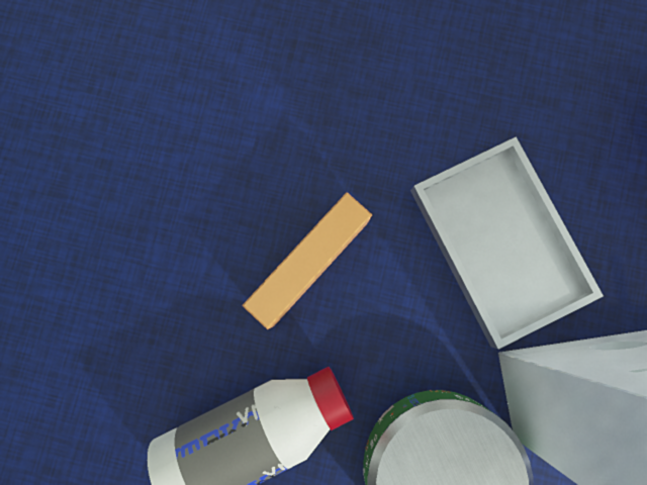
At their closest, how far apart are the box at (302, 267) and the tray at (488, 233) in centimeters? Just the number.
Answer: 3
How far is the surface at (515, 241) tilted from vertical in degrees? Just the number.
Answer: 90
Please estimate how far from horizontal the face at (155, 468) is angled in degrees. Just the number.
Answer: 31
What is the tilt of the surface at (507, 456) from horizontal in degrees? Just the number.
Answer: 0
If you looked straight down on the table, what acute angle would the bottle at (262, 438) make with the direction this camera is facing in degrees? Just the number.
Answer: 64
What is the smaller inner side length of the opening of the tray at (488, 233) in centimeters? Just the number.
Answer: 6
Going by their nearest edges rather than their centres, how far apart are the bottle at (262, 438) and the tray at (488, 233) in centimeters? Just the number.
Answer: 9
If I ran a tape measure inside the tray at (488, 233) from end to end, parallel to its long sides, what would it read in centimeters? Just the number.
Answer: 10
